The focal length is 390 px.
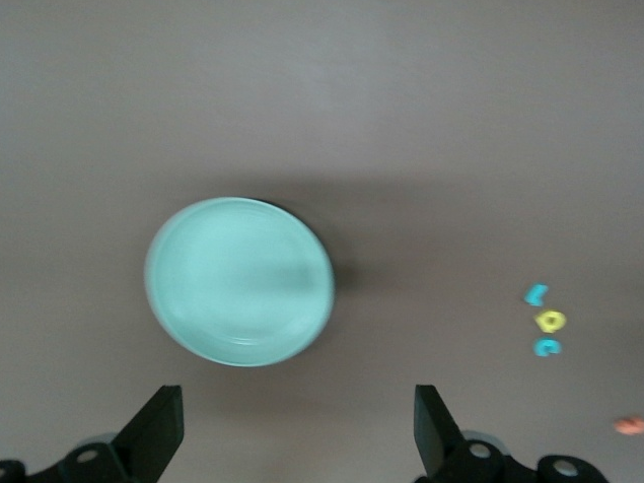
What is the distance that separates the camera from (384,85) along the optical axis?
39.2cm

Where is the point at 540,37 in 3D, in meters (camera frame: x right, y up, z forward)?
(0.212, 0.198, 0.378)

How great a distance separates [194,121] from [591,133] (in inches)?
16.16

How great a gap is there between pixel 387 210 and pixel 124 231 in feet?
0.956

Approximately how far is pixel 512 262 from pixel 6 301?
0.588 metres

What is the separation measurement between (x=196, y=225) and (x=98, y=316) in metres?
0.171

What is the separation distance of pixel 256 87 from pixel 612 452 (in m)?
0.642

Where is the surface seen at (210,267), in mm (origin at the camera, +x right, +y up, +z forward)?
(-125, -29, 441)

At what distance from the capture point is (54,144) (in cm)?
40.9

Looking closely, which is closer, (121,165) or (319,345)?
(121,165)

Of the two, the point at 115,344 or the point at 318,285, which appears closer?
the point at 318,285

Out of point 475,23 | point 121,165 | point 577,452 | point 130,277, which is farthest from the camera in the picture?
point 577,452

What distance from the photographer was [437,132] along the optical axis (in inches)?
15.91

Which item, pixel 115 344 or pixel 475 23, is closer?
pixel 475 23

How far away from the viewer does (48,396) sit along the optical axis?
1.622ft

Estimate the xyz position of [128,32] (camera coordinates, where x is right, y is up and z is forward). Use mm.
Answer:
(-187, 201, 379)

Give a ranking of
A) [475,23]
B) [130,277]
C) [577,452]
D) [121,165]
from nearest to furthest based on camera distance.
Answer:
[475,23] → [121,165] → [130,277] → [577,452]

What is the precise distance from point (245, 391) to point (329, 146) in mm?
315

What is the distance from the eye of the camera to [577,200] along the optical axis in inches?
16.63

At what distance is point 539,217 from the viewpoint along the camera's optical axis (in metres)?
0.428

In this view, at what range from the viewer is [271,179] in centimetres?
41.8

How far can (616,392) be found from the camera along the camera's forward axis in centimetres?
49.1

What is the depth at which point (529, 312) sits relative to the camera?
18.10 inches
